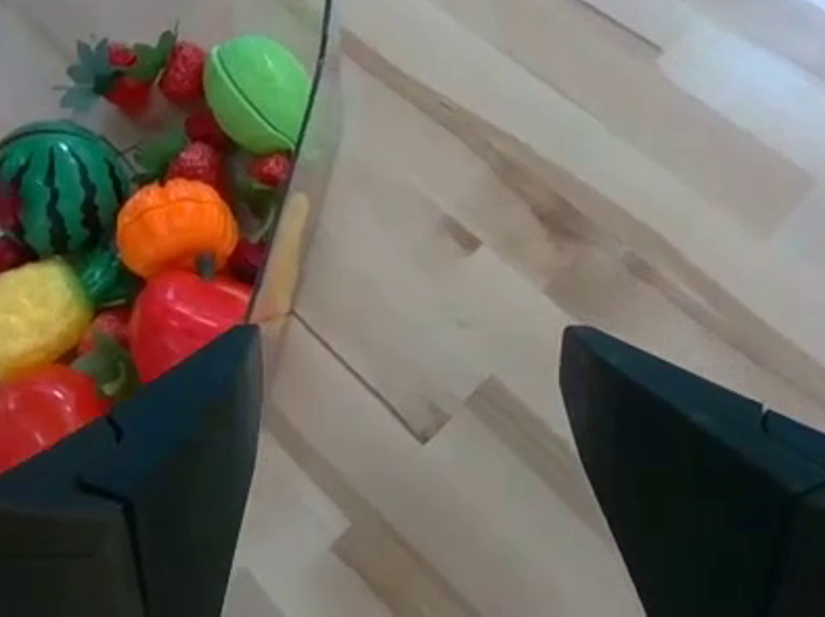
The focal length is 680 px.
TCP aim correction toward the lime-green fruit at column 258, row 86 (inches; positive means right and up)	-2.4, 0.4
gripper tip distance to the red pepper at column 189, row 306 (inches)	7.0
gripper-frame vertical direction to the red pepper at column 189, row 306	down
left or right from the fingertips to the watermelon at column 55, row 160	left
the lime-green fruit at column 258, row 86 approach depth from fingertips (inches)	8.9
